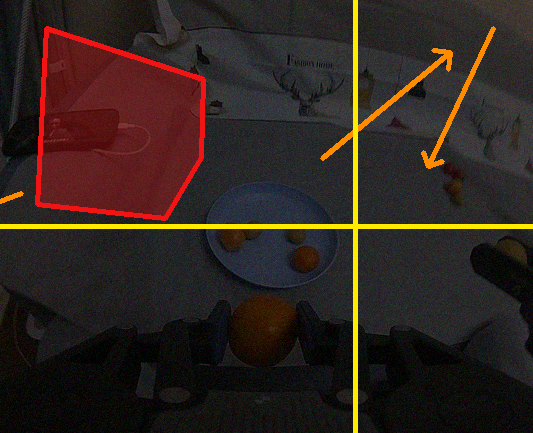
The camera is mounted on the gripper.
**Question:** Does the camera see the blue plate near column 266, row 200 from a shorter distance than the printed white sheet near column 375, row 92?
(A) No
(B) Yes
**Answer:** (B) Yes

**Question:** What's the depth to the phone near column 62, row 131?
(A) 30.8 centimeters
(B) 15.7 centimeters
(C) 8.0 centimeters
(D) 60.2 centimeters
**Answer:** (A) 30.8 centimeters

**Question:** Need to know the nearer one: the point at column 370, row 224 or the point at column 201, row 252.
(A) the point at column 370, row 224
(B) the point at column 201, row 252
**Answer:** (B) the point at column 201, row 252

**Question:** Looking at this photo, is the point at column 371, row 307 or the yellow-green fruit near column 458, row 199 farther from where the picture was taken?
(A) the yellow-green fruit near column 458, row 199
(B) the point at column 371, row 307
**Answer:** (A) the yellow-green fruit near column 458, row 199

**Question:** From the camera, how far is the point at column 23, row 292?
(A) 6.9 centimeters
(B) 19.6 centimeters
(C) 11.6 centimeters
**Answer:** (B) 19.6 centimeters

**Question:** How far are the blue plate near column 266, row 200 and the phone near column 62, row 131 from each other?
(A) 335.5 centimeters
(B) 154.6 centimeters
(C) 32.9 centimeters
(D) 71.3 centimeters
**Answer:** (C) 32.9 centimeters

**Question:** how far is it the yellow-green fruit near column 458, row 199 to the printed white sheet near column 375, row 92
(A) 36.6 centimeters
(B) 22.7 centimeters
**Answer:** (A) 36.6 centimeters

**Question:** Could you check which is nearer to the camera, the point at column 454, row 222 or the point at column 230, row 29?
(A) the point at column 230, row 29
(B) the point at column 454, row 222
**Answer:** (B) the point at column 454, row 222

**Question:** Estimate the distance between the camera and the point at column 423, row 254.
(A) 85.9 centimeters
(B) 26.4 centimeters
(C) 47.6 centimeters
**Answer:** (C) 47.6 centimeters

